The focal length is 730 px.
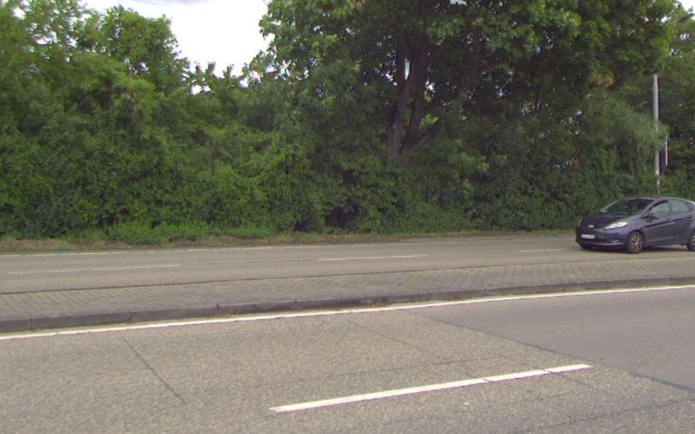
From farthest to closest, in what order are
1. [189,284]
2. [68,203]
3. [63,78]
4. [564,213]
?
[564,213]
[63,78]
[68,203]
[189,284]

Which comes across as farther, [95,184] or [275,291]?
[95,184]

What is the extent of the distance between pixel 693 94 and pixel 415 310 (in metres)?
25.8

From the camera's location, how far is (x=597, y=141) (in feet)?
88.2

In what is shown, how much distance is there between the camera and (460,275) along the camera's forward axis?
11.2 m

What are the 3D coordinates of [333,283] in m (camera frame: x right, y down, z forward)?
(-0.20, 0.88, 10.16)

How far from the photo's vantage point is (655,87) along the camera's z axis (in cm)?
3024

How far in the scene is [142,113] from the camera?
17.2 m

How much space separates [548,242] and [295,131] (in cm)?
750

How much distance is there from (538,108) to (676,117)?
8.65m

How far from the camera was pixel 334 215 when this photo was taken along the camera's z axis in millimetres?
22885

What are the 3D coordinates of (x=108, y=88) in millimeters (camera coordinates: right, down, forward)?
(-5752, -2968, 17409)

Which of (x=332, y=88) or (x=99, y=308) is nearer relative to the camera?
(x=99, y=308)

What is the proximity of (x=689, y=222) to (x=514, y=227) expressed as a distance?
6097 millimetres

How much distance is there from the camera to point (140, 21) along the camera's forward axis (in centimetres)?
1879

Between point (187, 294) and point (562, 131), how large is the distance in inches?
831

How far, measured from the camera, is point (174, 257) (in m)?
14.3

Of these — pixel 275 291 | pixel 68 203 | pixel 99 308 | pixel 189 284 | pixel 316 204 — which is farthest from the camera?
pixel 316 204

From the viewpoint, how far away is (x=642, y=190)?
28.7 m

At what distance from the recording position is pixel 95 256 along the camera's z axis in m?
14.0

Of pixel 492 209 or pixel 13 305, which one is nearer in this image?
pixel 13 305

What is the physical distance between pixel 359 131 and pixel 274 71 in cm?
315

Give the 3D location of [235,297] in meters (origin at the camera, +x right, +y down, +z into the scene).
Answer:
(-1.33, 0.92, 8.69)
